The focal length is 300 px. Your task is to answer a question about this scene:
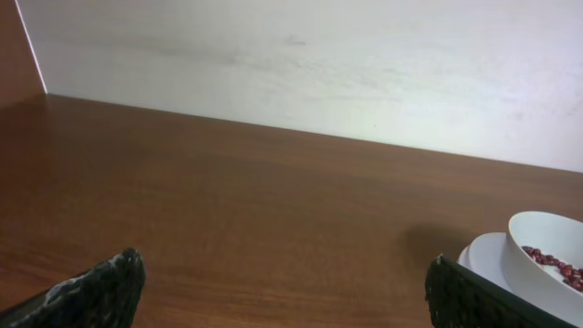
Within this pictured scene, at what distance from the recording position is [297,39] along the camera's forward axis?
552mm

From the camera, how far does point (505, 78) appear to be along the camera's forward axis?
1.807 feet

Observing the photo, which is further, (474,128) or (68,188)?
(474,128)

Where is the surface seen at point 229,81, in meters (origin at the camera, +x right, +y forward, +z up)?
(-0.123, 0.599, 0.164)

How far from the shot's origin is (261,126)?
2.045 ft

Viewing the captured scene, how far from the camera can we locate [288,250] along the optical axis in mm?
333

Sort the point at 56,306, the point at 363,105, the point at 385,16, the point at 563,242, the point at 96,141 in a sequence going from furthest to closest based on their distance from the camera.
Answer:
the point at 363,105, the point at 385,16, the point at 96,141, the point at 563,242, the point at 56,306

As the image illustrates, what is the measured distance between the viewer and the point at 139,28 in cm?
56.5

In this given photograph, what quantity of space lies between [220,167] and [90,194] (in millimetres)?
172

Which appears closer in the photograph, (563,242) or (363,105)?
(563,242)

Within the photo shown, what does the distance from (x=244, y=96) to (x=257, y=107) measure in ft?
0.112

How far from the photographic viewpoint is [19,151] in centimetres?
43.1

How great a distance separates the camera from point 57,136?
19.11 inches

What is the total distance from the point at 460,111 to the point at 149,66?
0.621 metres

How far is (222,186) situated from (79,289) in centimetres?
35.8

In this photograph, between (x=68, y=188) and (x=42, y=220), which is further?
(x=68, y=188)

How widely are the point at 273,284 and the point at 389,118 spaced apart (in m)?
0.435

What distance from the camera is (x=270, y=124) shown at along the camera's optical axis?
2.083 feet

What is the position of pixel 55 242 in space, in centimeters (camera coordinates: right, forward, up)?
(-23.7, 29.9, -7.9)

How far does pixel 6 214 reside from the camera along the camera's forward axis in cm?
32.4

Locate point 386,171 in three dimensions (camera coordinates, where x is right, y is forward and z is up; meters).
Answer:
(0.164, 0.522, -0.013)

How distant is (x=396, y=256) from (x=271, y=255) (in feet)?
0.471

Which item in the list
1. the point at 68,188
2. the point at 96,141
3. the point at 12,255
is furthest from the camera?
the point at 96,141
